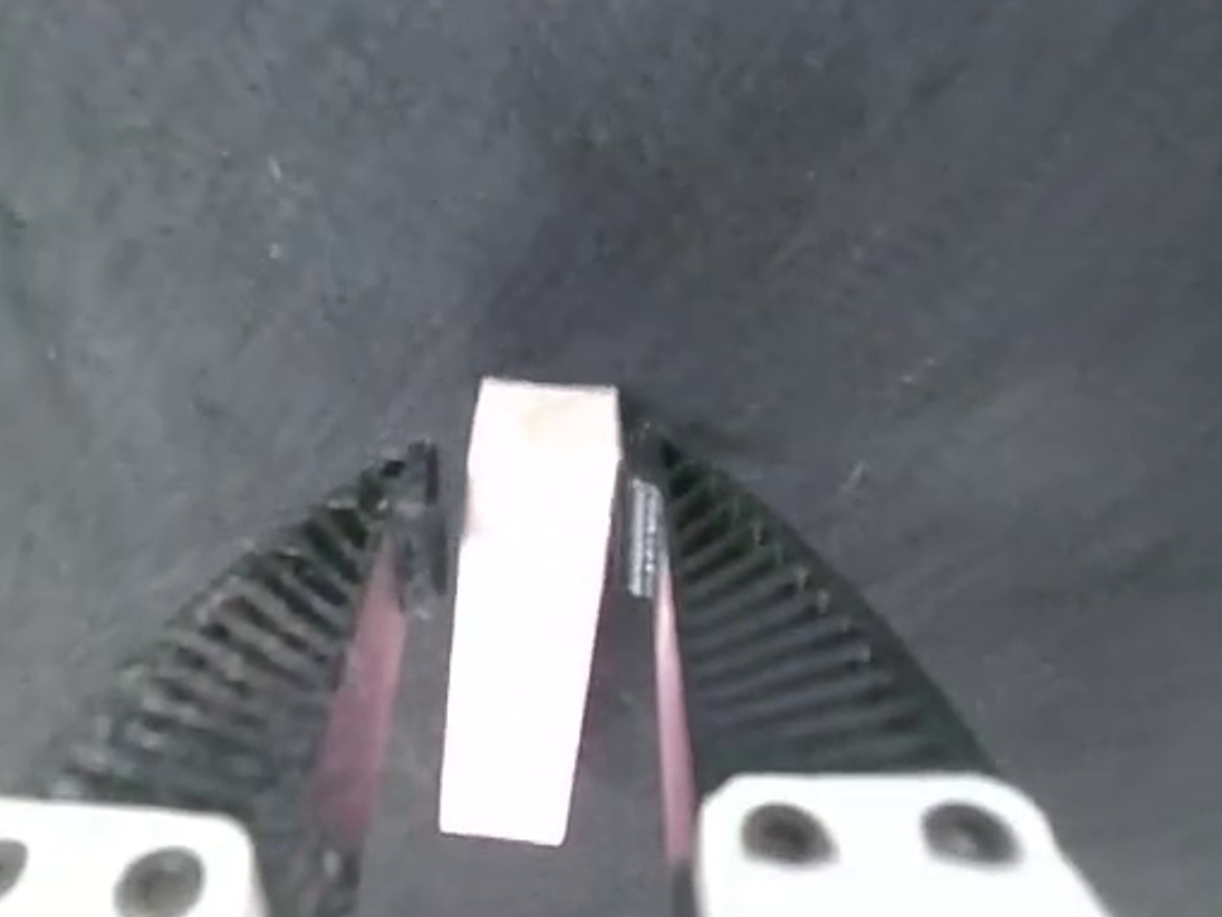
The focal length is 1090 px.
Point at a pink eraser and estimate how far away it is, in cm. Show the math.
Location: (542, 441)
Endpoints: (456, 604), (598, 618)
Apparent size = √((598 − 456)² + (618 − 604)²) = 143 px
True size ≈ 1.6 cm
Distance = focal length × true size / apparent size = 1090 × 1.6 / 143 = 12.2 cm
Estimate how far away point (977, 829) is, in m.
0.076
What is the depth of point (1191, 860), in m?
0.153
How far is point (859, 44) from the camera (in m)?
0.105
